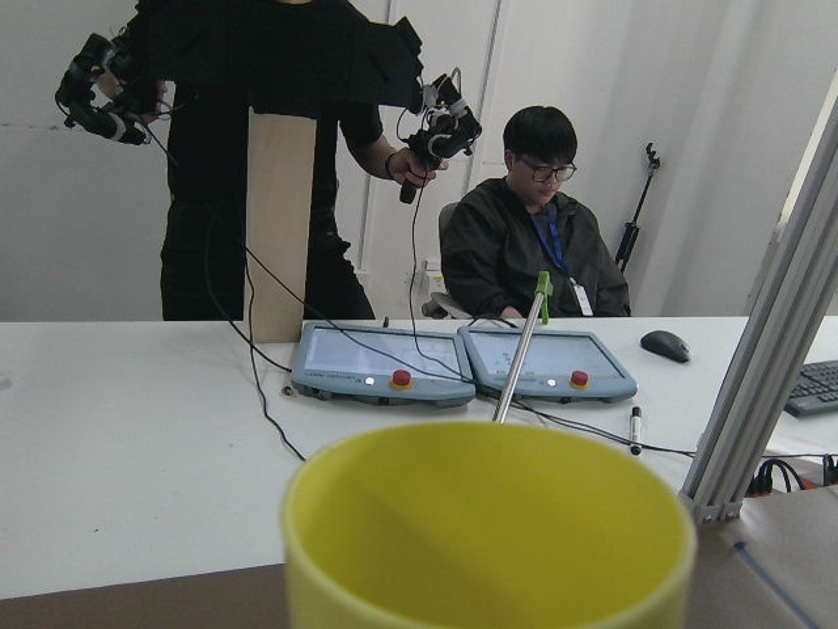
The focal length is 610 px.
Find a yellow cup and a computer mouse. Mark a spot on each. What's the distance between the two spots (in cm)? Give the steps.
Yellow cup: pixel (423, 524), depth ≈ 14.8 cm
Computer mouse: pixel (664, 343), depth ≈ 130.7 cm
Gap in the image plane ≈ 52.4 cm
Depth gap = 130.7 - 14.8 = 115.9 cm
Straight-line distance = √(gap in the image plane² + depth gap²) = √(52.4² + 115.9²) = 127.2 cm
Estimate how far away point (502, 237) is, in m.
1.709
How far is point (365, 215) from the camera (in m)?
2.497
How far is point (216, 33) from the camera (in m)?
0.876
